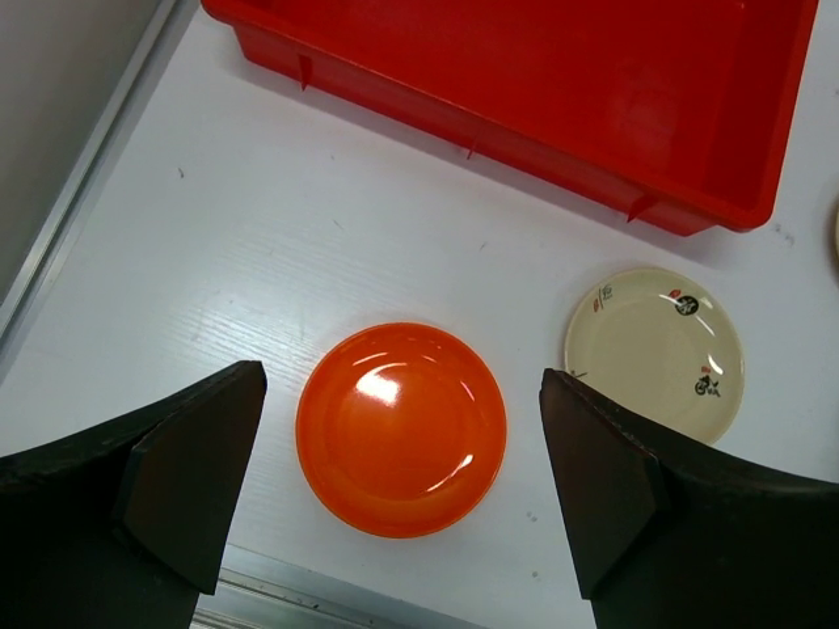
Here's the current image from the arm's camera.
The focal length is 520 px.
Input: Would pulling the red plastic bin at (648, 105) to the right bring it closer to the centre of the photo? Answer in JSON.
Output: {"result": "no"}
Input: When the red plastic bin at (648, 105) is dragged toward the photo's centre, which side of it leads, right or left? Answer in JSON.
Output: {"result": "left"}
